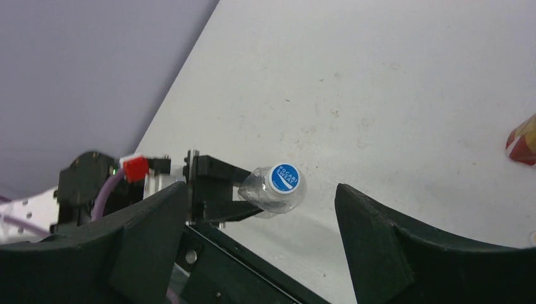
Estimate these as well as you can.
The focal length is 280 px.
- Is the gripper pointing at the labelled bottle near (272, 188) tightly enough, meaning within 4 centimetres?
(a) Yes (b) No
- b
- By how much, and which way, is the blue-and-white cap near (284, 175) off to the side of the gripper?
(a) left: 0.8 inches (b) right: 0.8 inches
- b
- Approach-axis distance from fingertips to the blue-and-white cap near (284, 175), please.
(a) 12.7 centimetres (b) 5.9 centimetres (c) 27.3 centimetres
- b
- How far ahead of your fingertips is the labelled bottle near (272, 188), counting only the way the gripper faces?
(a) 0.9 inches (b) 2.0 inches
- b
